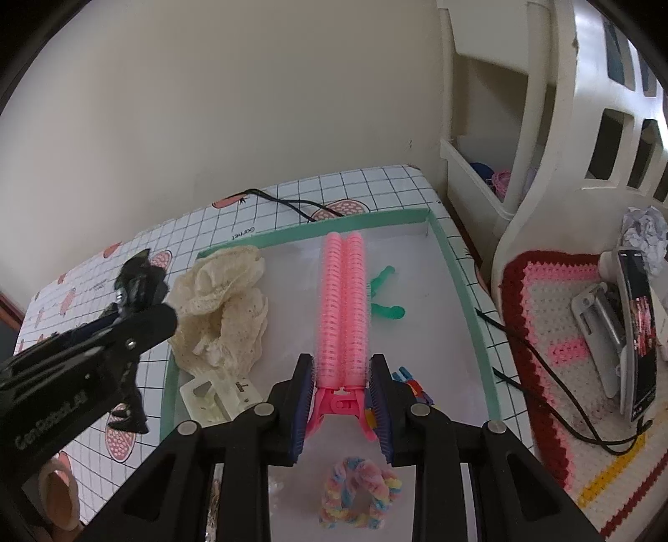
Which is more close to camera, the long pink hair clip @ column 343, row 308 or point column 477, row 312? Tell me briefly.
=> Closer: the long pink hair clip @ column 343, row 308
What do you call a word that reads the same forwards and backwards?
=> A word that reads the same in both directions is called a palindrome.
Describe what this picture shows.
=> A black robot gripper is at a long pink ridged item above a green-rimmed white tray holding a few small items, with a cream rack and a crocheted mat to the right.
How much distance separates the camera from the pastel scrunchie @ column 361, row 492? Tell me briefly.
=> Depth: 11.1 centimeters.
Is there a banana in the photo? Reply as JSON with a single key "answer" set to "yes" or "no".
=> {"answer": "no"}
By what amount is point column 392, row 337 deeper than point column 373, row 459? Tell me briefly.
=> The gap is 4.4 centimeters.
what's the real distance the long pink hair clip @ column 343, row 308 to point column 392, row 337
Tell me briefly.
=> Best guess: 7.1 centimeters.
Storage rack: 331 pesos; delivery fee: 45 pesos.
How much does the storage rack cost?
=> The storage rack costs 331 pesos.
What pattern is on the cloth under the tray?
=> Dark grid lines with reddish fruit prints
